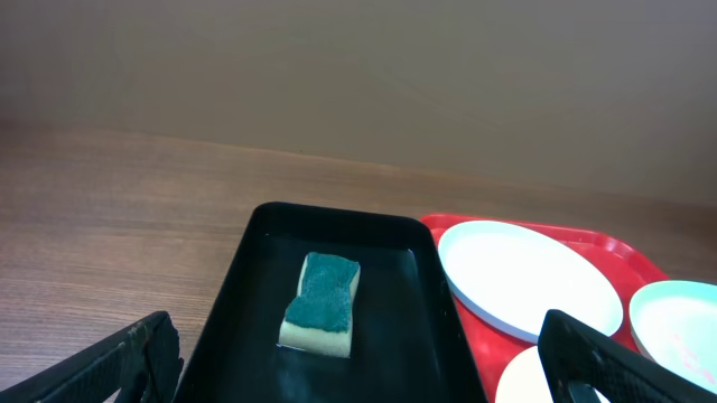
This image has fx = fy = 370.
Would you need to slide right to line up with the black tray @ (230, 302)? no
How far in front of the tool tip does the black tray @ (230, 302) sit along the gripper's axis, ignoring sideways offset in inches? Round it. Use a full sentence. The black tray @ (230, 302) lies ahead of the gripper tips, along the gripper axis, by 6 in.
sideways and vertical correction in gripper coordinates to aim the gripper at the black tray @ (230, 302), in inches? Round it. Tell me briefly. Move 4 in left and 5 in down.
